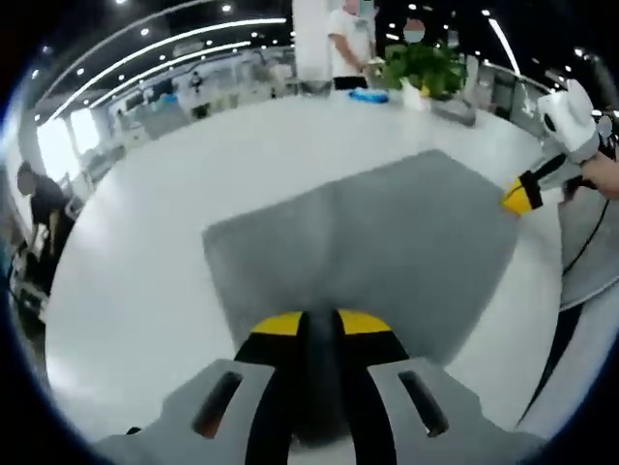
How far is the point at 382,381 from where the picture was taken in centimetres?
5.1

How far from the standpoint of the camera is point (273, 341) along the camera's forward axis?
7.8cm

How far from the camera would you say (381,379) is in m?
0.052

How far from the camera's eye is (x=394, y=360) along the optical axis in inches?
2.44

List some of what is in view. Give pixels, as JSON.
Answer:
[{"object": "white round table", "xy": [193, 194]}, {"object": "grey towel", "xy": [377, 242]}, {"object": "person", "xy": [350, 39]}, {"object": "potted plant", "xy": [426, 66]}, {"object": "black cable", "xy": [586, 244]}]

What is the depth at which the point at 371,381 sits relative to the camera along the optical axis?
52 mm
